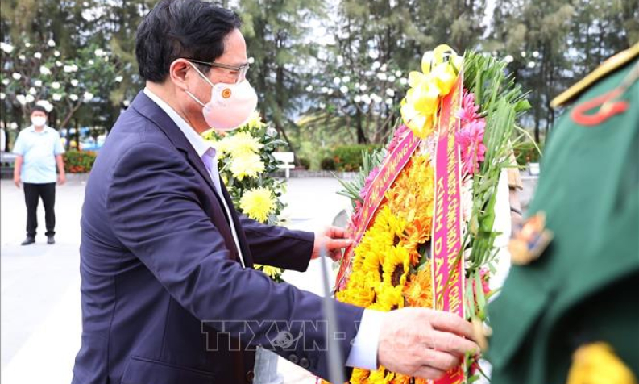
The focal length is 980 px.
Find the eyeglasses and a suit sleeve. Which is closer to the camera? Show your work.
Eyeglasses: pixel (226, 66), depth ≈ 190.5 cm
Suit sleeve: pixel (208, 265), depth ≈ 155.8 cm
Comparison: 155.8 < 190.5
Closer: suit sleeve
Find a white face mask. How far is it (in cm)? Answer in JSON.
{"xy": [227, 104], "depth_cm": 197.9}
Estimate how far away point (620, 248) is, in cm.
104.9
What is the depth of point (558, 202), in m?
1.10
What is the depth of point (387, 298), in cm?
179.9
